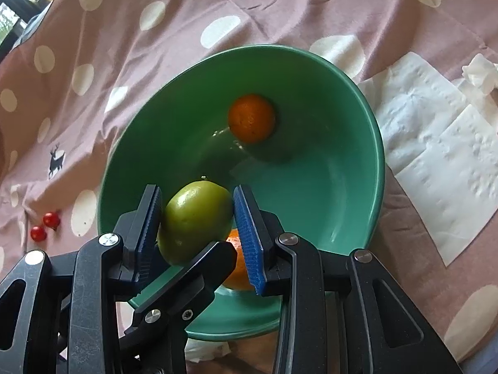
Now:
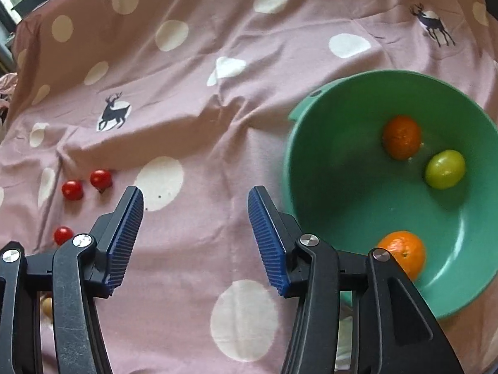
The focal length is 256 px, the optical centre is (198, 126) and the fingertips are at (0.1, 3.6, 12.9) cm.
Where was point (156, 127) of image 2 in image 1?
[71, 169]
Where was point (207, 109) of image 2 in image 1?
[95, 145]
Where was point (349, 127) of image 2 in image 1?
[191, 128]
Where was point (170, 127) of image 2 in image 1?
[79, 166]
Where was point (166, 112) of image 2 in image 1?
[78, 153]
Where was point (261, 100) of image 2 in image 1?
[127, 124]
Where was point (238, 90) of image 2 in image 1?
[118, 118]
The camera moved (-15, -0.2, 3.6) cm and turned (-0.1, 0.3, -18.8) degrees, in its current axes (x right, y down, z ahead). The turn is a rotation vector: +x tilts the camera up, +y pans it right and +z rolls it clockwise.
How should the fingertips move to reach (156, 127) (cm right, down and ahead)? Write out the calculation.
In image 1: (71, 169)
Lens distortion: too large to triangulate
Depth: about 30.8 cm
Right of the camera = (x - centre x) * depth / focal length = (156 - 198) * 30.8 / 256 = -5.1 cm
Down from the camera = (y - centre y) * depth / focal length = (127 - 126) * 30.8 / 256 = 0.1 cm
From the fingertips = (right, down, depth) - fingertips = (-5.1, 0.1, 30.8) - (0.1, 3.6, 12.9) = (-5.2, -3.5, 17.9) cm
Between the fingers? no
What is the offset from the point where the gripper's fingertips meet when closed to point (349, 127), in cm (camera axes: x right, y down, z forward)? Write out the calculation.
In image 1: (191, 128)
Lens distortion: too large to triangulate
Depth: about 20.9 cm
Right of the camera: about 14.2 cm
Down from the camera: about 0.1 cm
From the fingertips = (right, down, depth) - fingertips = (14.2, 0.1, 20.9) - (0.1, 3.6, 12.9) = (14.1, -3.5, 8.0) cm
Between the fingers? no
